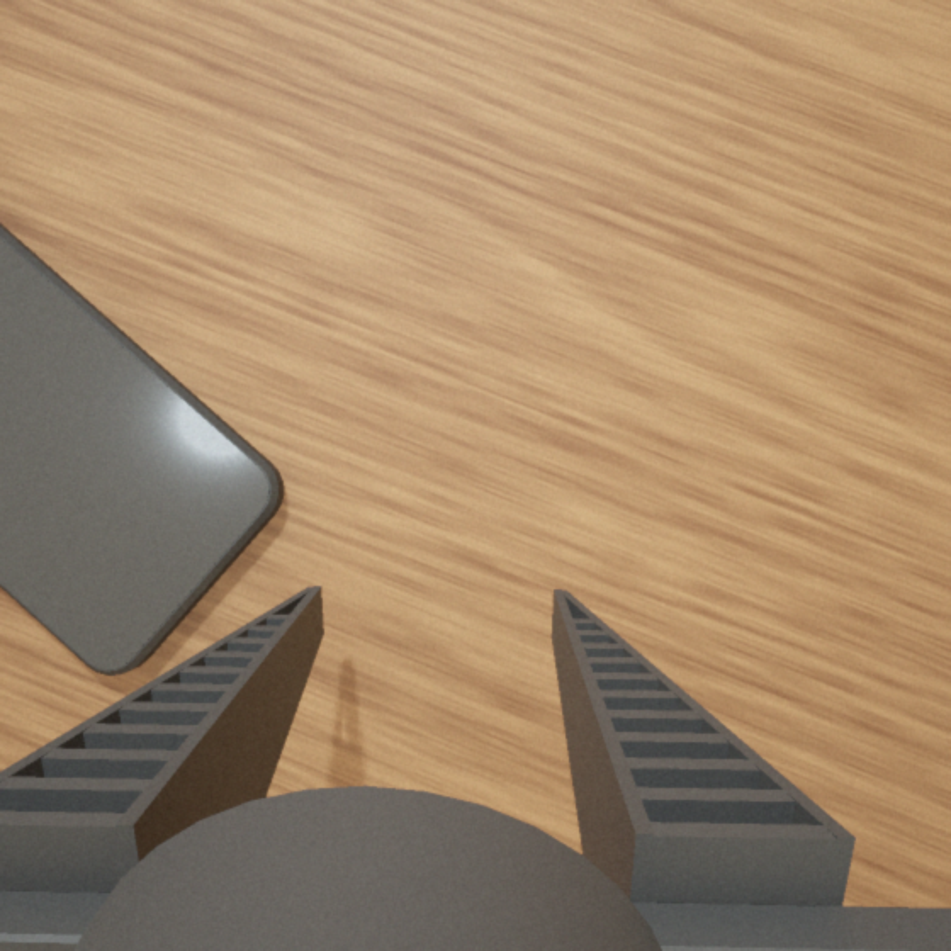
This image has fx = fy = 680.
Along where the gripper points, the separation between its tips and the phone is 23 mm.
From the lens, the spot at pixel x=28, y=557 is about 175 mm away.
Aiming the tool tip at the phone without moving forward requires 85 mm left and 26 mm up.
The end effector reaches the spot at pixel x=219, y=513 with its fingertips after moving 57 mm left, 17 mm up and 20 mm forward.
